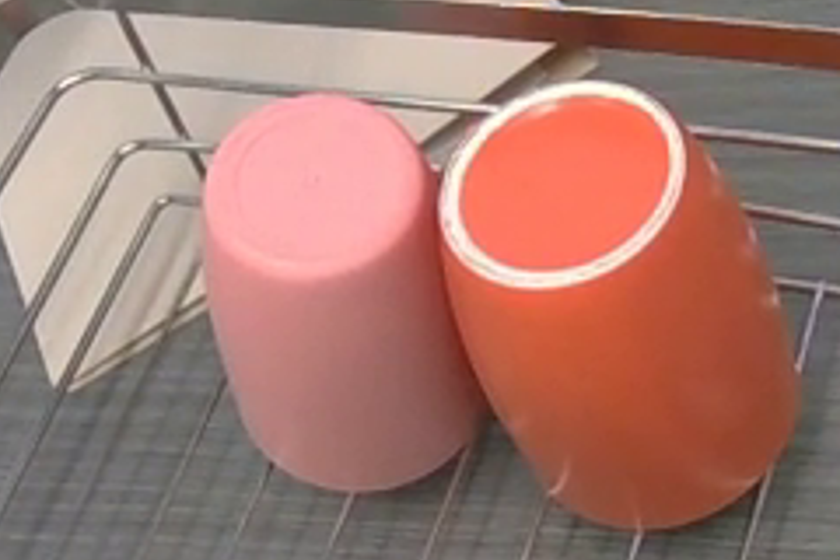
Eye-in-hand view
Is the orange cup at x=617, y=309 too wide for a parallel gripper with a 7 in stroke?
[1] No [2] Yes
1
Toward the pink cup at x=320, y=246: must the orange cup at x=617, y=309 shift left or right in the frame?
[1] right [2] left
2
